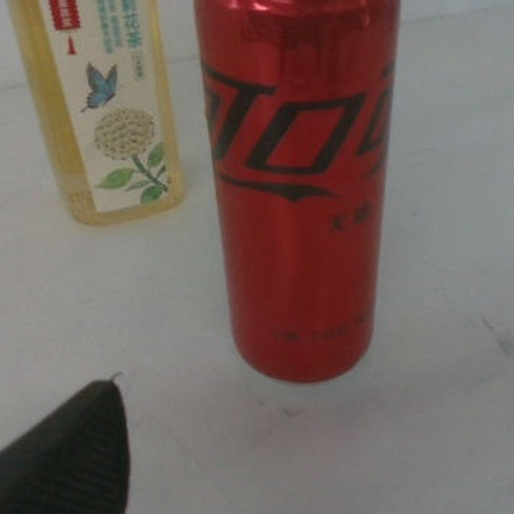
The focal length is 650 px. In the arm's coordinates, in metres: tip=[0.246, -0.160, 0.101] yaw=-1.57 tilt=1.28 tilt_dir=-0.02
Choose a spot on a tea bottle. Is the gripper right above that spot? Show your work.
Tea bottle: at (103, 106)
Spot straight below the gripper: below the image
Gap right in the image ≈ -0.089 m
Gap up in the image ≈ 0.199 m
Image right, in the arm's axes = (cos(yaw), sin(yaw)) = (cos(-1.57), sin(-1.57)) = (0.001, -1.000)
Image up, in the arm's axes = (-sin(yaw), cos(yaw)) = (1.000, 0.001)
Move = gap right · image right + gap up · image up = -0.089 · (0.001, -1.000) + 0.199 · (1.000, 0.001) = (0.199, 0.089) m
Target = tip + move = (0.246, -0.160) + (0.199, 0.089) = (0.445, -0.071) m
Length of the move = √(0.199² + 0.089²) = 0.218 m
Lined up (within 0.02 m)? 0.218 ≥ 0.02, so no
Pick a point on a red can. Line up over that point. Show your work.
Red can: at (297, 187)
Spot straight below the gripper: below the image
Gap right in the image ≈ -0.004 m
Gap up in the image ≈ 0.084 m
Image right, in the arm's axes = (cos(yaw), sin(yaw)) = (cos(-1.57), sin(-1.57)) = (0.001, -1.000)
Image up, in the arm's axes = (-sin(yaw), cos(yaw)) = (1.000, 0.001)
Move = gap right · image right + gap up · image up = -0.004 · (0.001, -1.000) + 0.084 · (1.000, 0.001) = (0.084, 0.004) m
Target = tip + move = (0.246, -0.160) + (0.084, 0.004) = (0.330, -0.156) m
Length of the move = √(0.084² + 0.004²) = 0.084 m
Already lined up (within 0.02 m)? 0.084 ≥ 0.02, so no
